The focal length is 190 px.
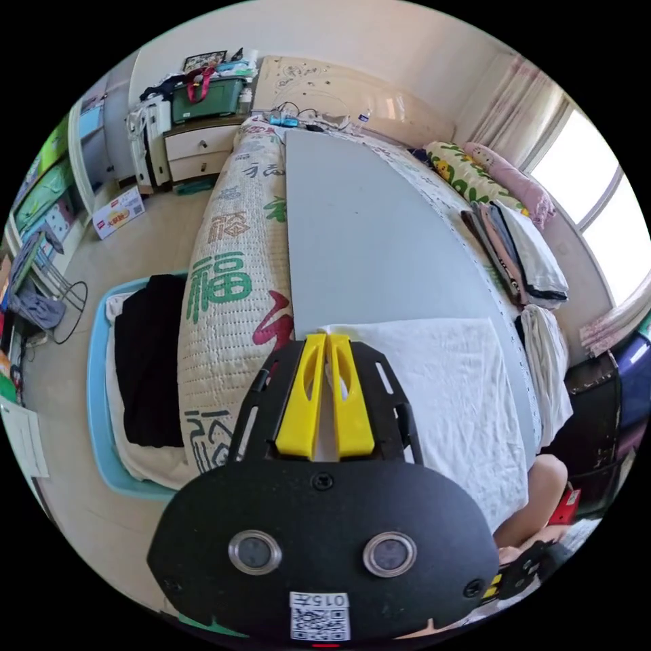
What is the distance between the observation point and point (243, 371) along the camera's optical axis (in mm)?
174

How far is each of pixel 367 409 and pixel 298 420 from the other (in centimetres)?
2.8

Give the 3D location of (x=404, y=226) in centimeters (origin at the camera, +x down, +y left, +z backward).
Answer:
(-22.3, -16.5, -35.2)

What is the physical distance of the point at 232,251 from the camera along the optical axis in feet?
0.789

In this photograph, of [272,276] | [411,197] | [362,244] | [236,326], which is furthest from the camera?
[411,197]

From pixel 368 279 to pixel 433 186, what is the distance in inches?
37.40

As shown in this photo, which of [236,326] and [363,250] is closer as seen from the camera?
[236,326]

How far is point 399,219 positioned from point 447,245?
5.41 inches

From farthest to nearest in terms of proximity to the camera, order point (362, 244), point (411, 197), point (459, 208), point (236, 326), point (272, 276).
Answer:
point (459, 208)
point (411, 197)
point (362, 244)
point (272, 276)
point (236, 326)

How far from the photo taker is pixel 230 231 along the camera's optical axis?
260 millimetres

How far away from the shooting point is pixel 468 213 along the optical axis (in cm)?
52.6

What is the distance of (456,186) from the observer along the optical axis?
886mm

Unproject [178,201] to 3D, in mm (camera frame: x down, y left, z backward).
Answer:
(-883, 1017, -868)

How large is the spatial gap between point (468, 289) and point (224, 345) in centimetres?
43.6

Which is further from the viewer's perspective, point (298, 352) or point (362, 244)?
point (362, 244)

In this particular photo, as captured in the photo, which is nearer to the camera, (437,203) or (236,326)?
(236,326)

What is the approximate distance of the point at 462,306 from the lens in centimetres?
28.5

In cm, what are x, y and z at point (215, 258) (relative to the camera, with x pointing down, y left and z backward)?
(-10.2, 15.8, -23.1)

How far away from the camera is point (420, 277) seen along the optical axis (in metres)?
0.283

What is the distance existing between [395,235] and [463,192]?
119.1 centimetres

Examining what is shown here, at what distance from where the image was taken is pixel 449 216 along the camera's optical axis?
52.3 cm

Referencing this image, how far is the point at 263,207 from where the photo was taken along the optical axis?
0.301m

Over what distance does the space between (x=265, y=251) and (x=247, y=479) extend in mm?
271
